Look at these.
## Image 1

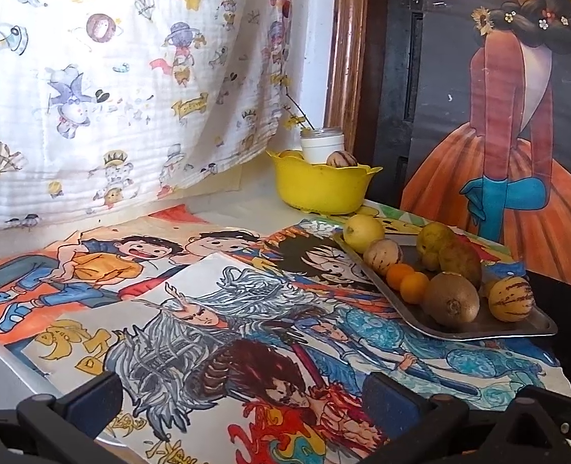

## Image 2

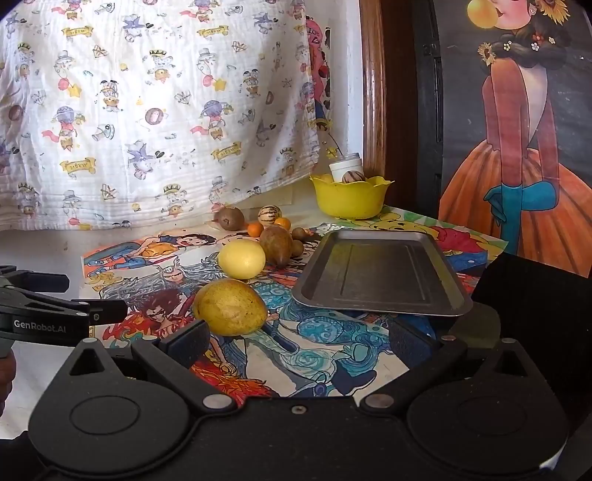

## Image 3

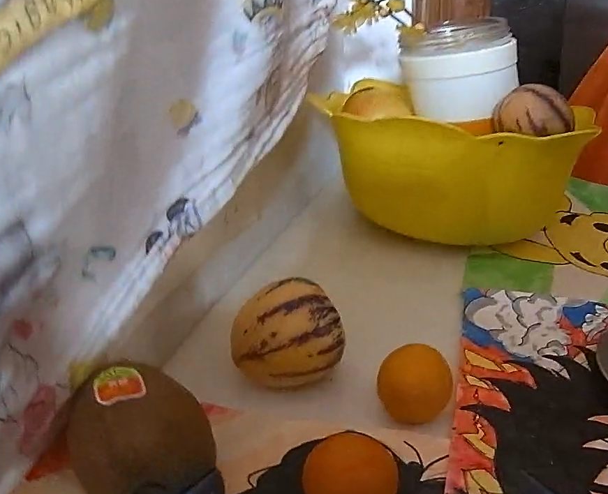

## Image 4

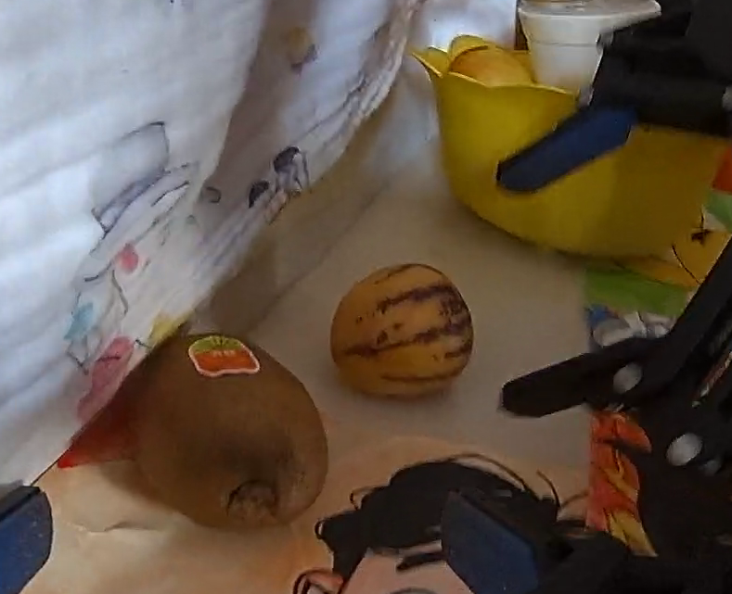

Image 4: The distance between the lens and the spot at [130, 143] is one hundred twenty-one millimetres.
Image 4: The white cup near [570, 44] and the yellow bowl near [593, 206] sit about eighty-seven millimetres from each other.
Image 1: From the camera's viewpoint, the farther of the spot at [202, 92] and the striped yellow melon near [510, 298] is the spot at [202, 92].
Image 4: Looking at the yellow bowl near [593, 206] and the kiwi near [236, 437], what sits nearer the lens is the kiwi.
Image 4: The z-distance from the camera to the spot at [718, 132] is one hundred ninety-one millimetres.
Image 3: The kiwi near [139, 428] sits one hundred fifty-six millimetres from the camera.
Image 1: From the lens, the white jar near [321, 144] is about six hundred fifty-seven millimetres away.
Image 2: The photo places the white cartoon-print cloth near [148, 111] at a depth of four hundred six millimetres.
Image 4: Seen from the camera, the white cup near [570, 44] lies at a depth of three hundred forty millimetres.
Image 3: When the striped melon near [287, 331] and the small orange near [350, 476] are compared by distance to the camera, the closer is the small orange.
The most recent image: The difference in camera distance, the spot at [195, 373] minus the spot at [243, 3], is thirty millimetres.
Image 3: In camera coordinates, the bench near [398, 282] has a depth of three hundred eighteen millimetres.
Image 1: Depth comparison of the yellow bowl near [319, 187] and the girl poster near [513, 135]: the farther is the girl poster.
